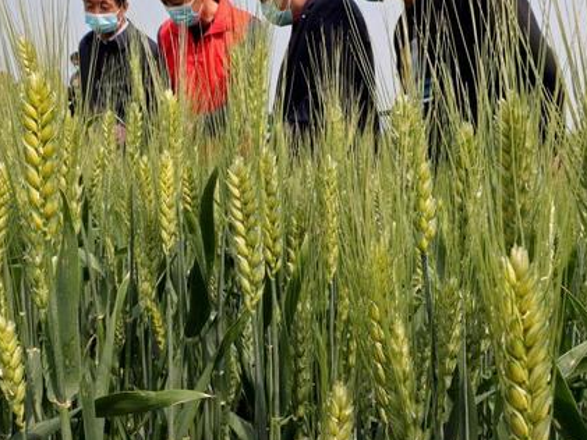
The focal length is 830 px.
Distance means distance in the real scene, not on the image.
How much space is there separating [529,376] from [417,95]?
64 centimetres

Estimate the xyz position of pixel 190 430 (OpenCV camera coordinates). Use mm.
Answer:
(-156, 320, 1273)

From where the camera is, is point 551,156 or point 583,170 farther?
point 551,156

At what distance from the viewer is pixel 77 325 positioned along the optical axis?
110 centimetres

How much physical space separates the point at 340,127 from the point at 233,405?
53 cm

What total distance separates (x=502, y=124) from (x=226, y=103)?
839 millimetres

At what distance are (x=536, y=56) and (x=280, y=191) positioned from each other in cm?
133

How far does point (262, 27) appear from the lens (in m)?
1.65

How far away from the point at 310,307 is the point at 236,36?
723 millimetres

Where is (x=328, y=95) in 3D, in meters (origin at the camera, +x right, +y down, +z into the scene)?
(0.06, -0.22, 1.47)

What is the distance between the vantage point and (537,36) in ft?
8.24

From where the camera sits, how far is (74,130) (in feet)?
4.17

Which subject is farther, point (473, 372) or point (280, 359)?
point (280, 359)

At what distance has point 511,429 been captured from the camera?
700 mm

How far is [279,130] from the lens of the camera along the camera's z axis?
155 centimetres

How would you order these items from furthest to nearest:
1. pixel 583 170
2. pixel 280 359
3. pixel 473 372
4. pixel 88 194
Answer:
pixel 88 194, pixel 280 359, pixel 473 372, pixel 583 170

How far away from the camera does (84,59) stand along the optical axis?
4.53 metres

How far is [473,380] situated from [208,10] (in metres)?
3.00

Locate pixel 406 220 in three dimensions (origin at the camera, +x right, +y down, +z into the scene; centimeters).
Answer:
(15, 0, 107)

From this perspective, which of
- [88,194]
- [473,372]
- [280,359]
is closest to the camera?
[473,372]

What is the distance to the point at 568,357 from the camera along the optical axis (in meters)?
1.15

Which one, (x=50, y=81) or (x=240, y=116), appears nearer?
(x=50, y=81)

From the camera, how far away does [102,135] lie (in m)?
1.91
